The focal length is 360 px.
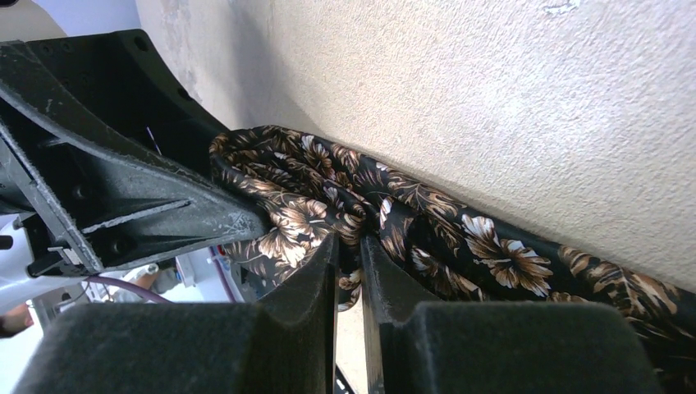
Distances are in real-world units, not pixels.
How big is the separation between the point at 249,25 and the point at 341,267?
0.141 m

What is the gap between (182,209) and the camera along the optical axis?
155 millimetres

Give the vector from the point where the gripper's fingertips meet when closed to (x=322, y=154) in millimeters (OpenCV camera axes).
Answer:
(-12, -36, 7)

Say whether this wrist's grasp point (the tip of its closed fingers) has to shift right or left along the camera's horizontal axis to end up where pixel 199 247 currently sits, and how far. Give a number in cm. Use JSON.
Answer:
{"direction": "left", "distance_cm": 6.9}

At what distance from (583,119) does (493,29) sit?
0.029 meters

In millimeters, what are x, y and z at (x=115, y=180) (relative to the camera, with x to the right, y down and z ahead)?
(-104, -10, 153)

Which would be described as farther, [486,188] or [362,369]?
[362,369]

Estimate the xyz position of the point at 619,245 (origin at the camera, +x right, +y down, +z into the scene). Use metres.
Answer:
(0.056, 0.009, 0.075)

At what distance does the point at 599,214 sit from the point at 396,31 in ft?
0.245

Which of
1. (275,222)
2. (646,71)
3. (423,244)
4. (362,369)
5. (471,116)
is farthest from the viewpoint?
(362,369)

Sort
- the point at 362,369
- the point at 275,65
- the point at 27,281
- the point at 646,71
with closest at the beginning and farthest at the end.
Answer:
1. the point at 646,71
2. the point at 275,65
3. the point at 362,369
4. the point at 27,281

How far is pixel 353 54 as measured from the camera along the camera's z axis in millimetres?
128

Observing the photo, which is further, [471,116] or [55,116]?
[55,116]

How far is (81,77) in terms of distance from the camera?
170 millimetres

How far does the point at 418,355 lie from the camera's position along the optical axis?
3.8 cm

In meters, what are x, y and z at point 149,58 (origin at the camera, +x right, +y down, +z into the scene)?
(-0.113, -0.079, 0.194)

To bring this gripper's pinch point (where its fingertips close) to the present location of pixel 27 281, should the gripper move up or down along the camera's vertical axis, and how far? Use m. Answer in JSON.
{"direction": "down", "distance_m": 0.053}

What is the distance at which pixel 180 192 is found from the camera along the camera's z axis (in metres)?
0.150

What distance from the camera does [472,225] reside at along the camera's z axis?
100mm

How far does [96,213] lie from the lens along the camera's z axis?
0.158m

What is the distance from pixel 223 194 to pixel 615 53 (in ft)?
0.449

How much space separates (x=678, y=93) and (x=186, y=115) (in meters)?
0.199

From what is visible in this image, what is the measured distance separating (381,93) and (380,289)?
0.069 meters

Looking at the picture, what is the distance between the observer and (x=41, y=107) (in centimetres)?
13.2

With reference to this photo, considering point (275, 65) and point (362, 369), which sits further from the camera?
point (362, 369)

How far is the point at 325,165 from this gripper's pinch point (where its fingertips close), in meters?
0.034

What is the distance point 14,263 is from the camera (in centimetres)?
29.3
